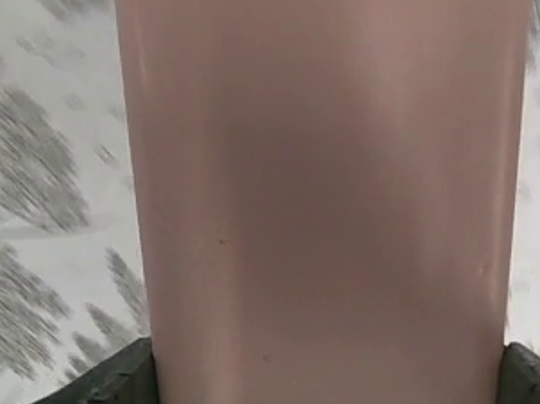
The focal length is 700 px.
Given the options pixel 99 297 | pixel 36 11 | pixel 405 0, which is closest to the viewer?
pixel 405 0

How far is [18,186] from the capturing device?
229mm

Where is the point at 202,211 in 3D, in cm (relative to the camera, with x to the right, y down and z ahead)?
(-1.1, 0.2, 12.2)

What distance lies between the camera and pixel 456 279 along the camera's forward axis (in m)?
0.125

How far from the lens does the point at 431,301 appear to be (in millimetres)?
126

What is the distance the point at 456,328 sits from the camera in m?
0.127

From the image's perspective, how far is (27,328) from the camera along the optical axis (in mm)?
241

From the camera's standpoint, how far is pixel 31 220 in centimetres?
23.2

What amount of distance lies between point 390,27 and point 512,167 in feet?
0.109

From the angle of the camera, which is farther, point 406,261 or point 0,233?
point 0,233

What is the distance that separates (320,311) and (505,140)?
0.045 m

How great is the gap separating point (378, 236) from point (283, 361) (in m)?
0.029

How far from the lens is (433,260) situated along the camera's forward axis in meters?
0.124

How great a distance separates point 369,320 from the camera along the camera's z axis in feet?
0.415

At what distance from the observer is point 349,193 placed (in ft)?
0.398

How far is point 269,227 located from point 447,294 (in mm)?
35

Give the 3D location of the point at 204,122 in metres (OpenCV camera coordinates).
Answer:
(-0.010, -0.013, 0.119)

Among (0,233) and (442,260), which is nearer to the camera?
(442,260)

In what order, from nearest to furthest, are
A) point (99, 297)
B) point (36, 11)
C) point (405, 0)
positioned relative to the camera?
point (405, 0) < point (36, 11) < point (99, 297)

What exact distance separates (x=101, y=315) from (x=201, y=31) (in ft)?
0.483

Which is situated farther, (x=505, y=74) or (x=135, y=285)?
(x=135, y=285)

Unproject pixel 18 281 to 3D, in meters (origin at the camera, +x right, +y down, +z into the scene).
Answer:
(-0.082, 0.027, 0.237)
